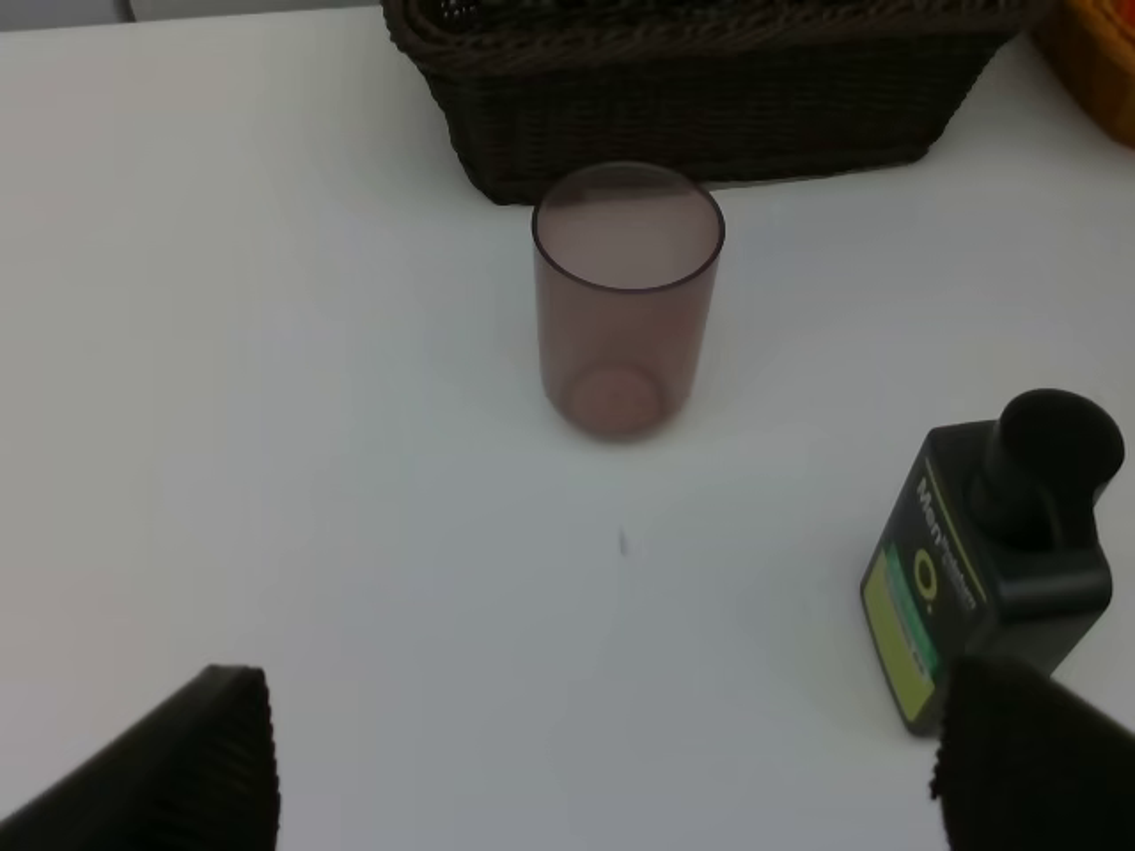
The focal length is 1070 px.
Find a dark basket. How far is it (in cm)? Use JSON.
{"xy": [710, 91], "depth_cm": 47.1}
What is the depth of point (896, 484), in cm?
42.0
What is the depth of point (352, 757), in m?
0.350
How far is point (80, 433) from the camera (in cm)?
43.0
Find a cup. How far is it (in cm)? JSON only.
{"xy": [625, 293], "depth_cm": 35.0}
